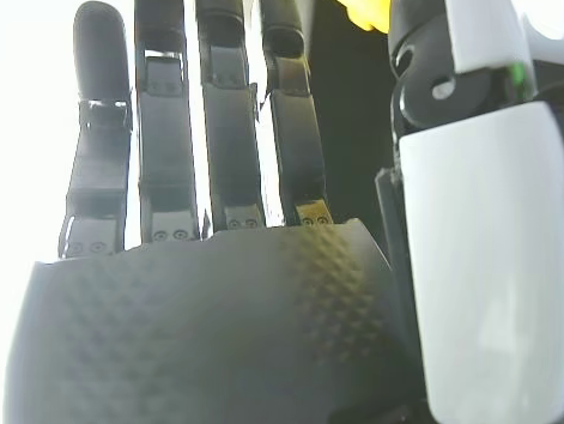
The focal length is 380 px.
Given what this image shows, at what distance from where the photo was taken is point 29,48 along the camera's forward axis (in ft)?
1.00

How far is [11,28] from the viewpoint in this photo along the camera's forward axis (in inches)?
11.63

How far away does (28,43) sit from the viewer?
30.4 centimetres

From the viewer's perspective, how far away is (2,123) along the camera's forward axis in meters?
0.30

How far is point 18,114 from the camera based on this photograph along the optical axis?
0.31m

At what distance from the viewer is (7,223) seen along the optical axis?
0.32 metres
